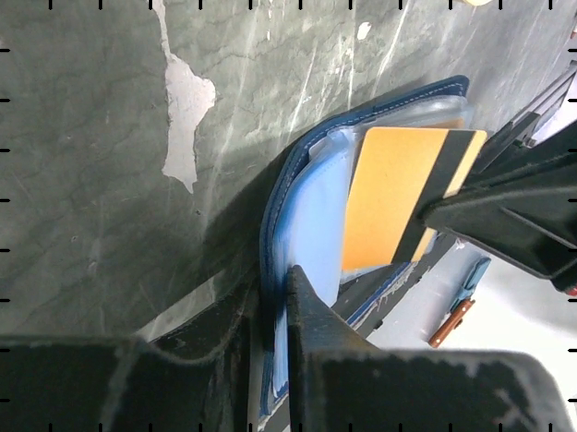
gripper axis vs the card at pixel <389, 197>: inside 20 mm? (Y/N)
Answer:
N.
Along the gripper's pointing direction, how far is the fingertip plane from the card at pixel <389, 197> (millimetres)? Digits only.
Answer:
45
